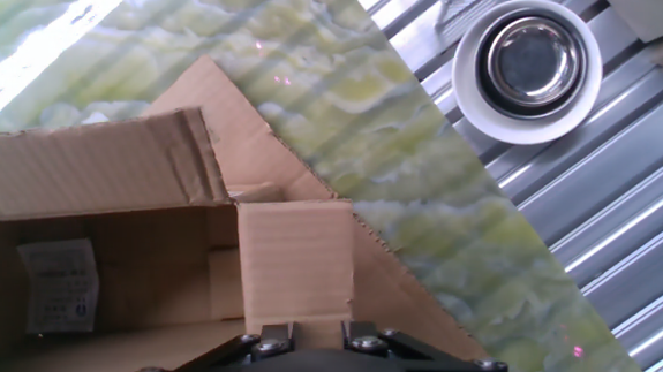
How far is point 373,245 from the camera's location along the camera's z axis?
395 mm

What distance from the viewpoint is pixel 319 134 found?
0.398 metres

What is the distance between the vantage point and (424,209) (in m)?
0.395

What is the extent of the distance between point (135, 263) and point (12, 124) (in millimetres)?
153

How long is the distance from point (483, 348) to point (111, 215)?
300 mm

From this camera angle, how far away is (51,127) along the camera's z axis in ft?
1.365

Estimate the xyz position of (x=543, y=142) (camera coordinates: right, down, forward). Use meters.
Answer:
(0.150, -0.031, 0.370)

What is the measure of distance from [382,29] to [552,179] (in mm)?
169

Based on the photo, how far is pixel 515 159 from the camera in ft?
1.278

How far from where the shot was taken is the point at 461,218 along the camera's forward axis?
394 millimetres

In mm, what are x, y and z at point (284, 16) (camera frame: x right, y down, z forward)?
(-36, -129, 396)

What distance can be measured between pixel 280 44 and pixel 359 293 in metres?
0.199

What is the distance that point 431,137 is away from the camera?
1.285 ft

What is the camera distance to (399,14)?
39.0cm

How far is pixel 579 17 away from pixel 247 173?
0.259 meters

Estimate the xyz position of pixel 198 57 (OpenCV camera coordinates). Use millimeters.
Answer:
(-102, -100, 403)

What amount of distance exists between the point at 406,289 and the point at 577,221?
0.136m

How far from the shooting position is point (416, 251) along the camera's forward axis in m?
0.398

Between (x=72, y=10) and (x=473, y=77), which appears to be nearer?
(x=473, y=77)

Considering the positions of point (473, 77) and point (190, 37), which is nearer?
point (473, 77)

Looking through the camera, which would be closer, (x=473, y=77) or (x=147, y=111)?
(x=473, y=77)
